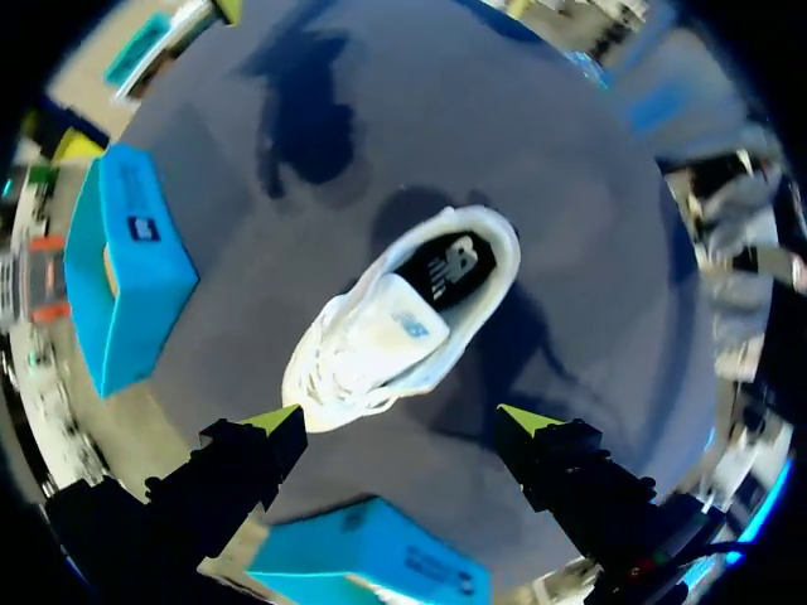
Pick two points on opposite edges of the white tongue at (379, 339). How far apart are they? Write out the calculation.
Physical size ≈ 5.3 cm
Endpoints: (357, 316), (407, 368)
Apparent size = sqrt((407 - 357)^2 + (368 - 316)^2) = 72 px
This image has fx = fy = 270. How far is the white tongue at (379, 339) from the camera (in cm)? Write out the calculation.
Depth = focal length * physical size / apparent size = 270 * 5.3 / 72 = 19.9 cm
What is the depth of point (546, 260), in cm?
25.9
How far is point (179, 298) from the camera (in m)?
0.288
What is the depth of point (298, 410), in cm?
9.6
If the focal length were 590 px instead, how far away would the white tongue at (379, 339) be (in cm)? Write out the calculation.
Depth = focal length * physical size / apparent size = 590 * 5.3 / 72 = 43.4 cm
